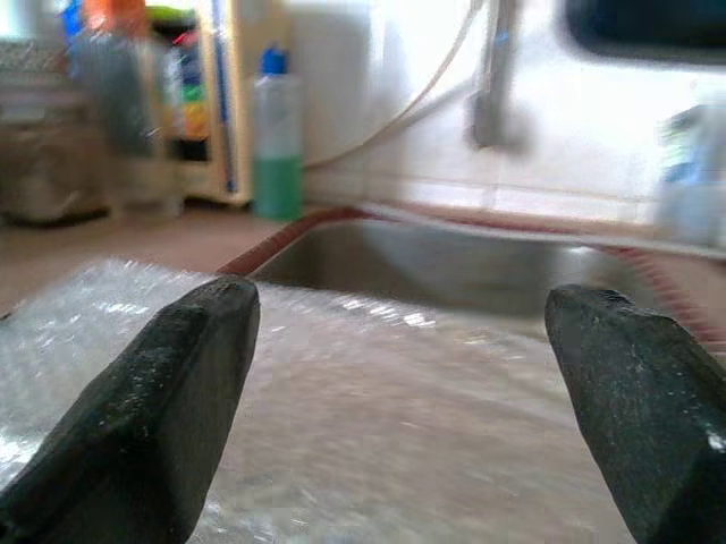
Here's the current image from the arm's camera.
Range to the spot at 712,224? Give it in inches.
It's 19.6 in away.

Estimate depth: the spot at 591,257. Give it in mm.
It's 539 mm away.

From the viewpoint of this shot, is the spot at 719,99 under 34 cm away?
No.

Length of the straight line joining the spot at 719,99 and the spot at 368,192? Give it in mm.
Around 454 mm, point to point.

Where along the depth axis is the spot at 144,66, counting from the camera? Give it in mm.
Approximately 505 mm.

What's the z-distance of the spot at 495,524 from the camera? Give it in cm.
16.2 cm from the camera.

